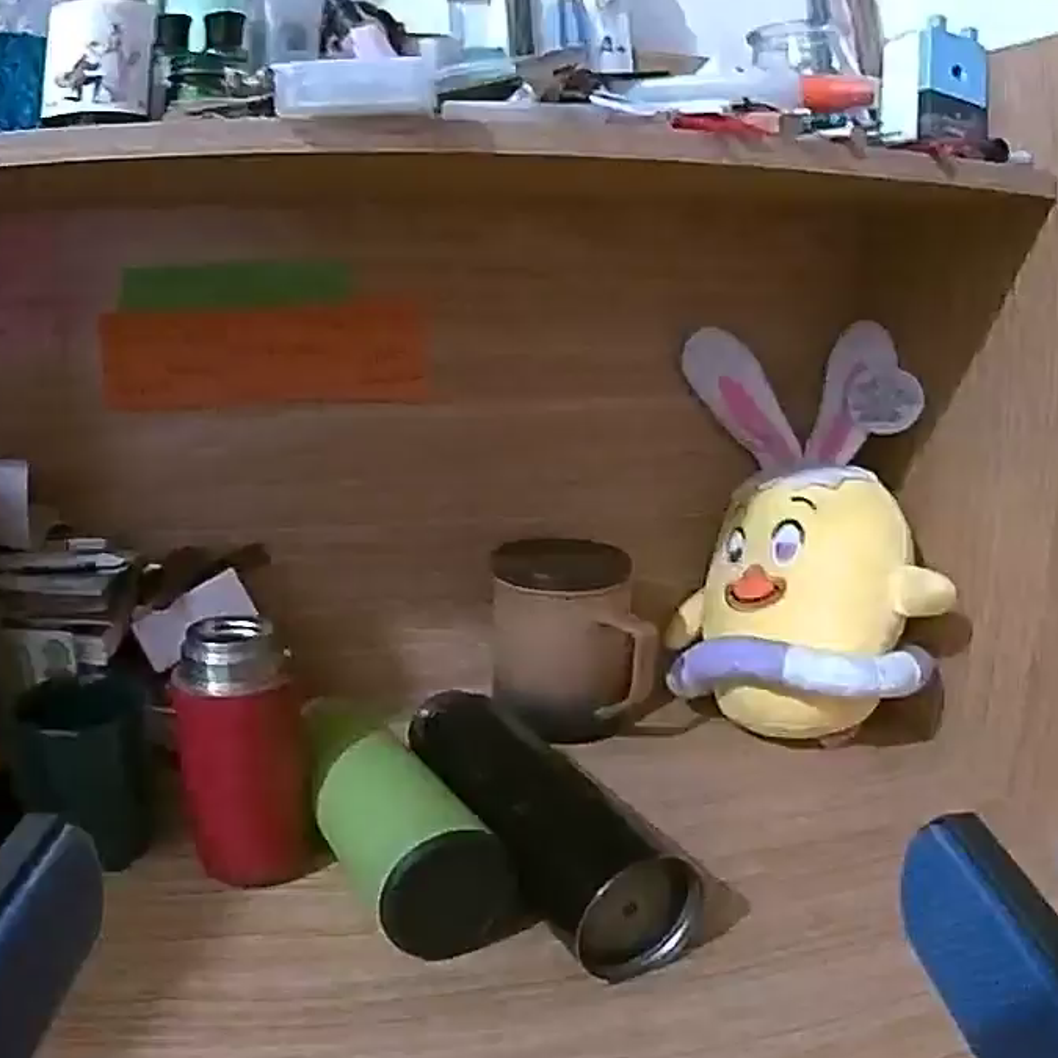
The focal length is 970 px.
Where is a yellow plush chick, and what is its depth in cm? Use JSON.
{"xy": [812, 558], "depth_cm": 56.5}
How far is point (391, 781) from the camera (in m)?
0.44
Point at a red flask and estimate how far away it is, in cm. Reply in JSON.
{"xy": [237, 721], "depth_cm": 42.4}
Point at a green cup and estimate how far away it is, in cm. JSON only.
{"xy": [428, 869], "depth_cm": 38.6}
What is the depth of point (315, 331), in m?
0.60
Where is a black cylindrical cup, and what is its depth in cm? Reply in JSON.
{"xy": [621, 897], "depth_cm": 38.0}
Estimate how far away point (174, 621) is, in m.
0.54
